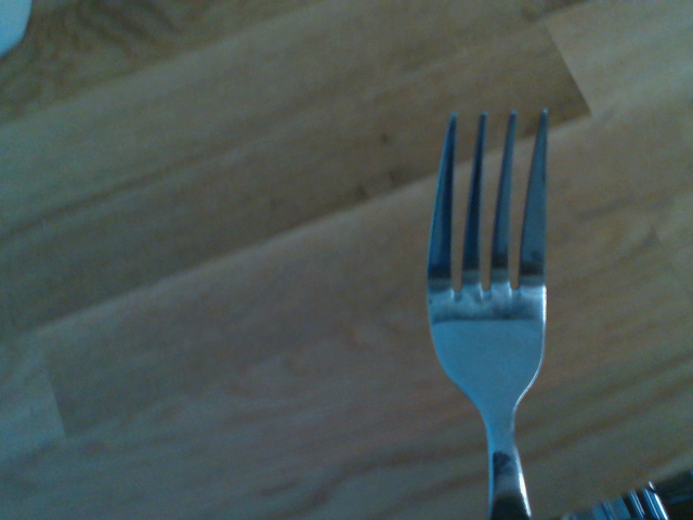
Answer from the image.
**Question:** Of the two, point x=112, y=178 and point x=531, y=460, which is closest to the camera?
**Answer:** point x=531, y=460

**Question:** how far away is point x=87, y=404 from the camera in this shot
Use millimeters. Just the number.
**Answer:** 263

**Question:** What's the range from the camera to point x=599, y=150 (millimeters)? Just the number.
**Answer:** 261

